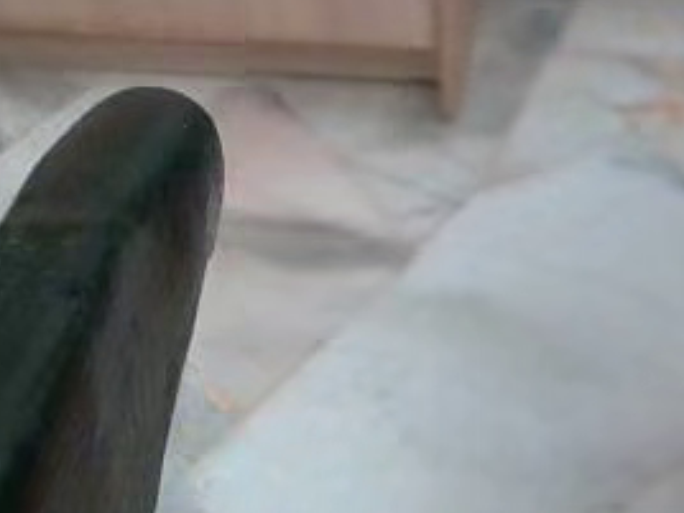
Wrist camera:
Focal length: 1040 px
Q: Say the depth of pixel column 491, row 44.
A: I'd estimate 112.7 cm.
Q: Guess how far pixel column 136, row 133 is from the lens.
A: I'd say 9.4 cm.
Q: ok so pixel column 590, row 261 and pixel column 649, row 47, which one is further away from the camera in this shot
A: It's pixel column 649, row 47.
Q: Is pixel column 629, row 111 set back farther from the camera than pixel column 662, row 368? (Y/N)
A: Y
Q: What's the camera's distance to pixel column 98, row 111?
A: About 10.0 cm.
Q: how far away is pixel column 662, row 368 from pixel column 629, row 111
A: Roughly 31.5 cm.
